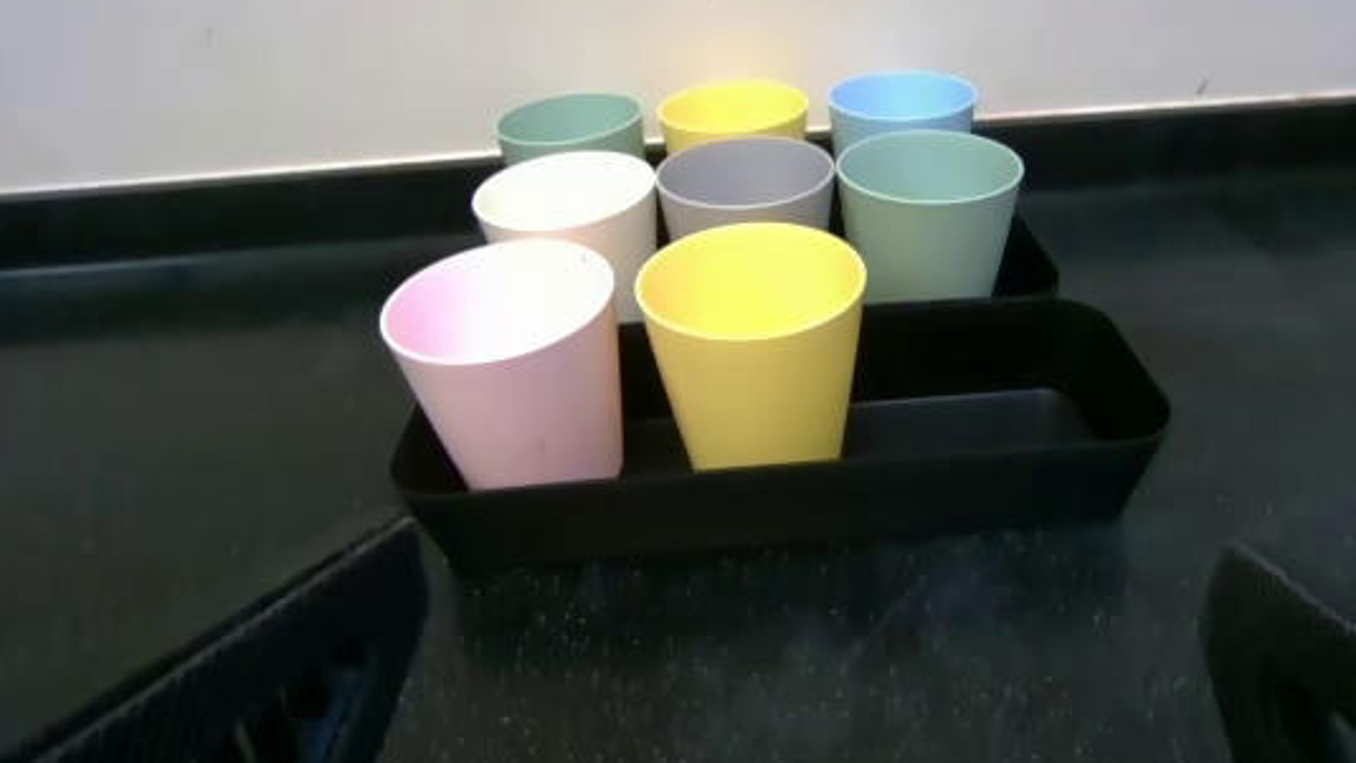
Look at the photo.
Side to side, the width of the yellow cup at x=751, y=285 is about 0.062m.
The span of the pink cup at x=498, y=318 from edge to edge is 0.064m.
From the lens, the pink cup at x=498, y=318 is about 0.286m away.
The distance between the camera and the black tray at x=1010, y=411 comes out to 0.328m.
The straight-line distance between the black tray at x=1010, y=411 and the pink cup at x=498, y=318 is 0.199m.
